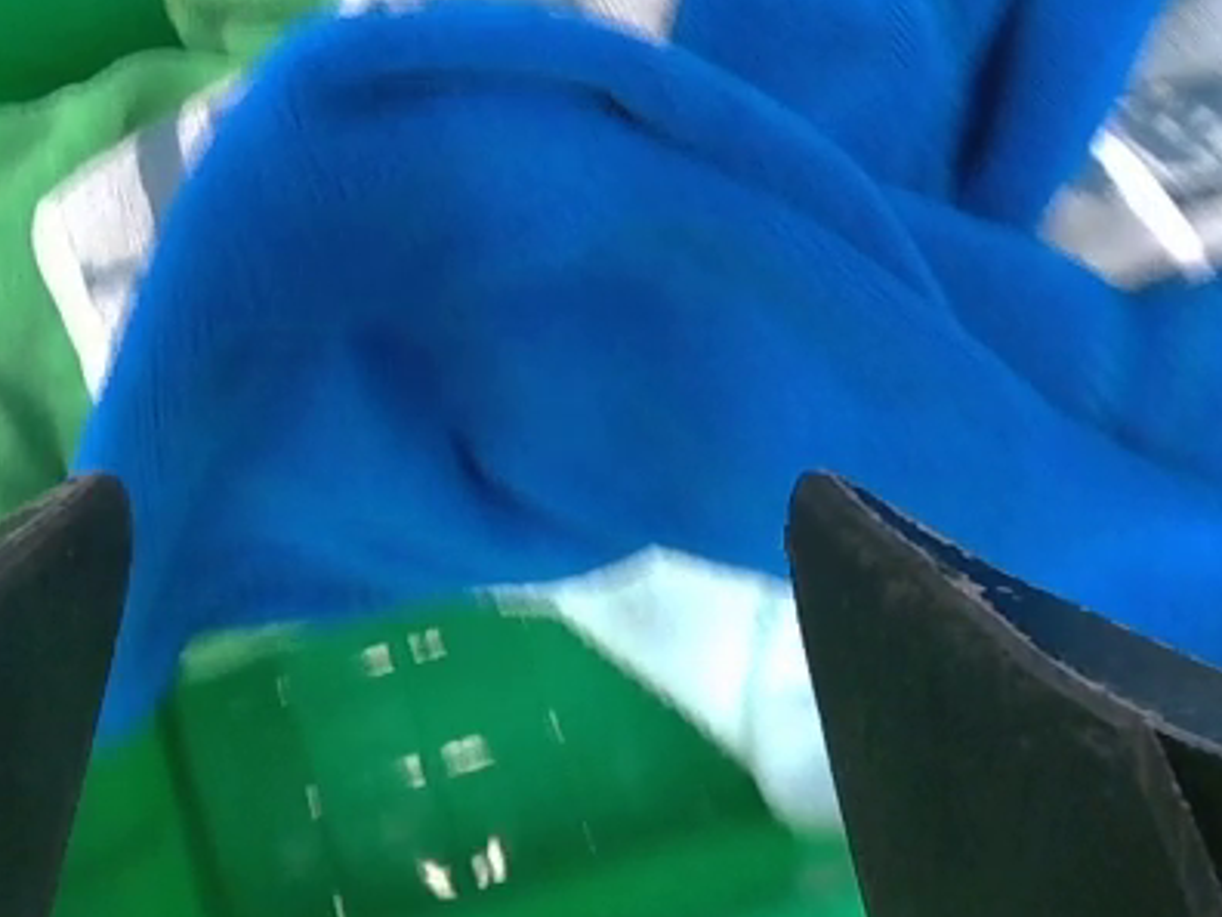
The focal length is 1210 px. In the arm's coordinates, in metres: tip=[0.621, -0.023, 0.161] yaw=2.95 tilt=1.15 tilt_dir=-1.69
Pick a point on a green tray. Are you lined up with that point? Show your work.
Green tray: at (374, 853)
Going straight down, the gripper lands at: (526, 556)
Error right in the image ≈ -0.042 m
Error up in the image ≈ -0.059 m
Image right, in the arm's axes = (cos(yaw), sin(yaw)) = (cos(2.95), sin(2.95)) = (-0.982, 0.190)
Image up, in the arm's axes = (-sin(yaw), cos(yaw)) = (-0.190, -0.982)
Move = error right × image right + error up × image up = -0.042 × (-0.982, 0.190) + (-0.059) × (-0.190, -0.982) = (0.052, 0.050) m
Target = tip + move = (0.621, -0.023) + (0.052, 0.050) = (0.673, 0.027) m
Distance to move = √(0.052² + 0.050²) = 0.072 m
Lined up (within 0.02 m)? 0.072 ≥ 0.02, so no
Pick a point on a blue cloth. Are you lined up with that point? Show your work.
Blue cloth: at (526, 294)
Going straight down, the gripper lands at: (526, 556)
Error right in the image ≈ 0.007 m
Error up in the image ≈ 0.033 m
Image right, in the arm's axes = (cos(yaw), sin(yaw)) = (cos(2.95), sin(2.95)) = (-0.982, 0.190)
Image up, in the arm's axes = (-sin(yaw), cos(yaw)) = (-0.190, -0.982)
Move = error right × image right + error up × image up = 0.007 × (-0.982, 0.190) + 0.033 × (-0.190, -0.982) = (-0.013, -0.031) m
Target = tip + move = (0.621, -0.023) + (-0.013, -0.031) = (0.608, -0.054) m
Distance to move = √((-0.013)² + (-0.031)²) = 0.034 m
Lined up (within 0.02 m)? 0.034 ≥ 0.02, so no
